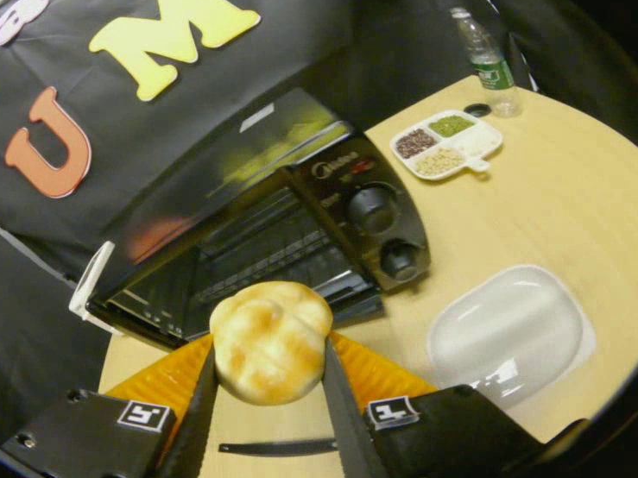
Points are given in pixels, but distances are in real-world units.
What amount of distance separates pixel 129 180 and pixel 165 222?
0.46 metres

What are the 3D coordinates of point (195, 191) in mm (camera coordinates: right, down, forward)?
(-117, -52, 246)

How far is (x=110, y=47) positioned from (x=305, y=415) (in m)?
0.88

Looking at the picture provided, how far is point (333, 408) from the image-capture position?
9.5 centimetres

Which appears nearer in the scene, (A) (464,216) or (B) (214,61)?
(A) (464,216)

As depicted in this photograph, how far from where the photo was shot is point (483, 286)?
25.0 cm

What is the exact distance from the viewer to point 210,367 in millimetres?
104

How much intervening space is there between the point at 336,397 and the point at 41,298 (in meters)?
0.84

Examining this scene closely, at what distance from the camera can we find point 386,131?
1.708 ft

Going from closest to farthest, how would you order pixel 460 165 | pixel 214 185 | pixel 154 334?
pixel 214 185 → pixel 154 334 → pixel 460 165

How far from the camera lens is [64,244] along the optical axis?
0.57 metres

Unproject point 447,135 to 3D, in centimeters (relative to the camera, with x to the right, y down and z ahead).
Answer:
(22.0, -18.5, 39.7)

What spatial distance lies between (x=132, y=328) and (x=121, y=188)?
481 mm

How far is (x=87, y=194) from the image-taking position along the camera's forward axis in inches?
21.07

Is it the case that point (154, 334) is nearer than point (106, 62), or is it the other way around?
point (154, 334)

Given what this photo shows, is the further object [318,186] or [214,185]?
[214,185]

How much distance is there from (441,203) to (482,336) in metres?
0.21

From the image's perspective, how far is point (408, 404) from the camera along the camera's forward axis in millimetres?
70

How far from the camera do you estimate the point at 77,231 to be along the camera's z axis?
57.1 centimetres

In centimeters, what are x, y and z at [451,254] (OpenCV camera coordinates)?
(15.7, 2.1, 30.1)

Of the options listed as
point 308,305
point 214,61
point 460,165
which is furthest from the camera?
point 214,61

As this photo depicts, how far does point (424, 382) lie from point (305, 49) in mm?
660

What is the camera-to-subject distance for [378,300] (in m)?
0.28
